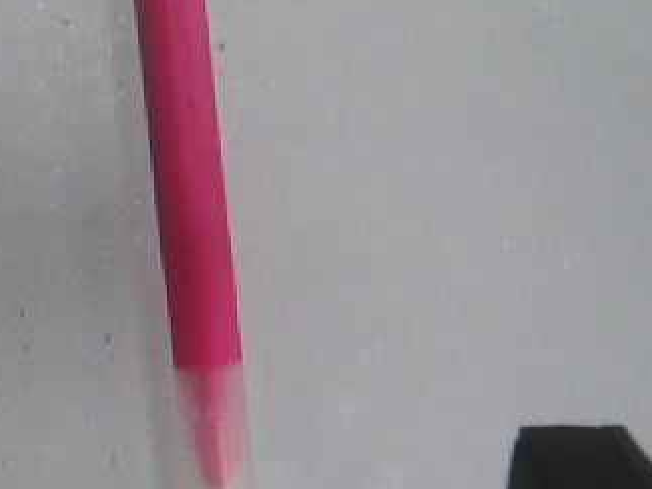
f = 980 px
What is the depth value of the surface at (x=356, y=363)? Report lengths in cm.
That's 22.7 centimeters.
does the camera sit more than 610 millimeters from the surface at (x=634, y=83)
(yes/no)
no
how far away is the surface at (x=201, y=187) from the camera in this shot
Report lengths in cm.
Estimated at 20.9 centimeters.
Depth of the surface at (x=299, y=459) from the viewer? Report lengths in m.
It's 0.223 meters away.
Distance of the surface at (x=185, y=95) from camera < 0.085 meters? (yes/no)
no
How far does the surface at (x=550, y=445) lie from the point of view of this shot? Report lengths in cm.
Estimated at 10.6 centimeters.
